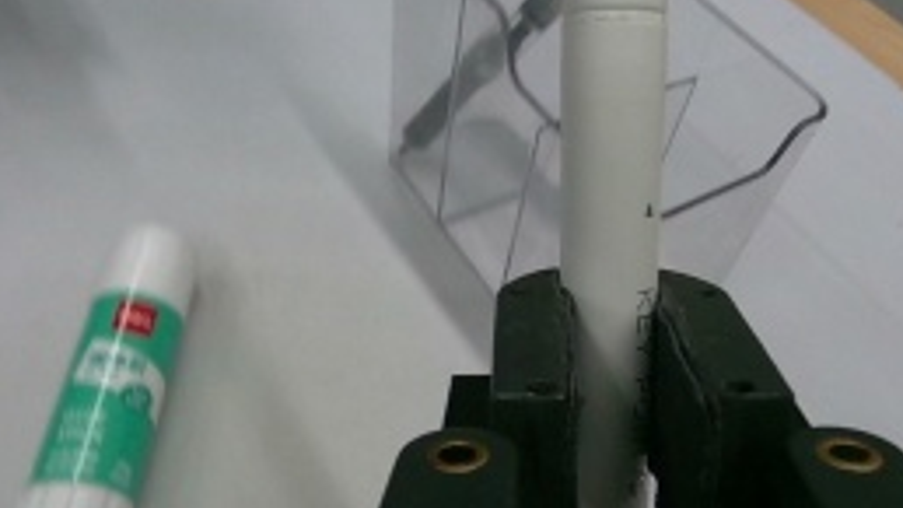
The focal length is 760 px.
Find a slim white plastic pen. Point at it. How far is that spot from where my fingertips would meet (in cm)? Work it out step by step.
Where the fingertips would meet: at (597, 327), depth ≈ 11.2 cm
Slim white plastic pen: at (610, 127), depth ≈ 8.8 cm
Forward = object depth − fingertip depth = 8.8 − 11.2 = -2.4 cm
Right of the fingertips ≈ 0.0 cm
Down from the fingertips ≈ -2.5 cm
Distance = √(forward² + right² + down²) = √((-2.4)² + 0.0² + (-2.5)²) = 3.5 cm
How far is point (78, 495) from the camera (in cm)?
17.7
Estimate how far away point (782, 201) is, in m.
0.325
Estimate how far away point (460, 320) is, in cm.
25.8
